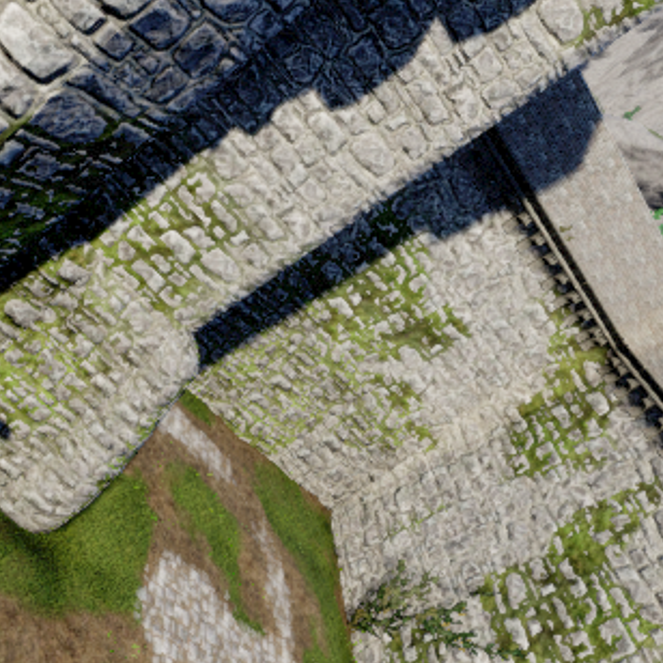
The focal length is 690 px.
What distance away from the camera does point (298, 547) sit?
1003 inches

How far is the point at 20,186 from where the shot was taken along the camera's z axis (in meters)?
9.67

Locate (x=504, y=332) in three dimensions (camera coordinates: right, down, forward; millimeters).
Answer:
(6086, 60, 27191)

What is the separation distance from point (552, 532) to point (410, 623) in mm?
5816

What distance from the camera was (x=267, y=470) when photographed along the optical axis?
26740 mm

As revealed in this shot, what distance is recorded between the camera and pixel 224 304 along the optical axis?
14.7 m

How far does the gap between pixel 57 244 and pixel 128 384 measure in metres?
3.48

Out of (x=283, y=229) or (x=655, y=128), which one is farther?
(x=655, y=128)

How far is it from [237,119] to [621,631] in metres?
18.6

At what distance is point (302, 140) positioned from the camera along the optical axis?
41.8ft

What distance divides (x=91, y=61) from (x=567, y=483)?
2245cm

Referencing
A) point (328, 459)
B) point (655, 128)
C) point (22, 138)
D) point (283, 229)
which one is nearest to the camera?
point (22, 138)

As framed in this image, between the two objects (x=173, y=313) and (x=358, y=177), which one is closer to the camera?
(x=358, y=177)

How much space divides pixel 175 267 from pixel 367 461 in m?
17.7

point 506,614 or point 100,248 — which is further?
point 506,614

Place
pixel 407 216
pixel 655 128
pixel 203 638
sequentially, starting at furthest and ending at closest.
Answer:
pixel 655 128 → pixel 407 216 → pixel 203 638

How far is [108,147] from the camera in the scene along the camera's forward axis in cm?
1015

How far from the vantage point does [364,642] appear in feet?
84.6

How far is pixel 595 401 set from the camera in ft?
90.1

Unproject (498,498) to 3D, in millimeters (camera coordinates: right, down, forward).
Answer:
(5824, 6146, 26900)

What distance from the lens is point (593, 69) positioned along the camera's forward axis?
270ft

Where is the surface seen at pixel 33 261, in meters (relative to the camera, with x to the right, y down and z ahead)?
(-5.74, -1.35, 12.42)

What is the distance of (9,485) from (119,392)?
3577 millimetres
